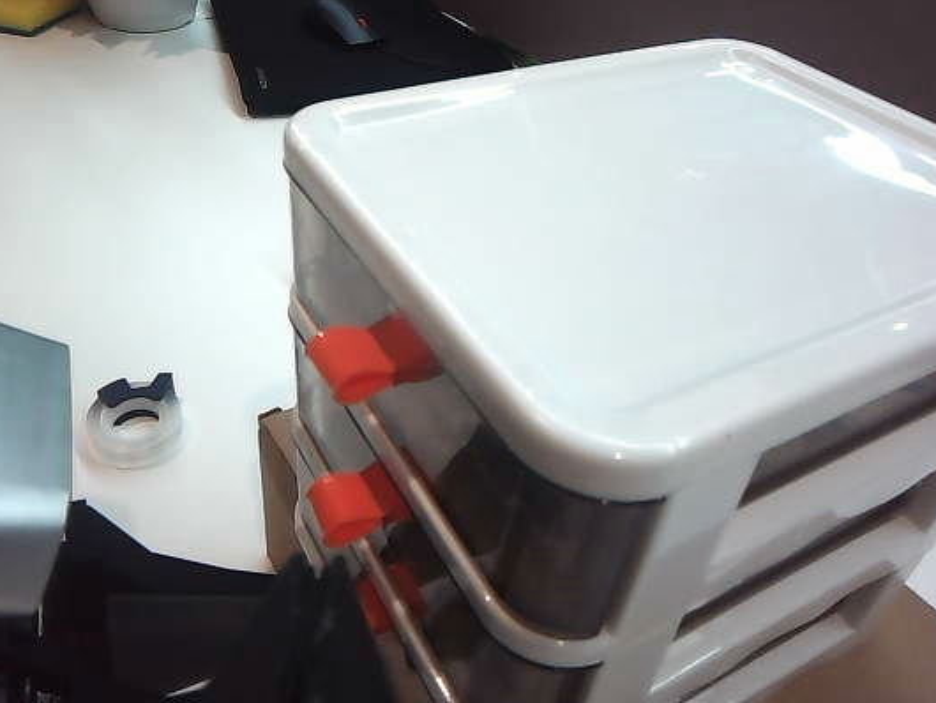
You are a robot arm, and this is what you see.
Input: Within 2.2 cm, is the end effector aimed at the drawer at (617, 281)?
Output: No.
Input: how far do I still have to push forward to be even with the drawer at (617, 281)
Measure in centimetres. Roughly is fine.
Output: 7
